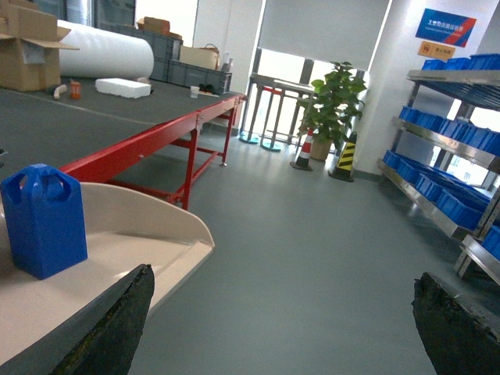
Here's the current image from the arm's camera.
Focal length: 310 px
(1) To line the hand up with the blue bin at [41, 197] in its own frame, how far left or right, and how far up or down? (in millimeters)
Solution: To center the blue bin at [41, 197] on the tool axis, the gripper moves 189 mm left and 62 mm down.
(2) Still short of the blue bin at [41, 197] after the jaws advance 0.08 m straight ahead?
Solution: yes
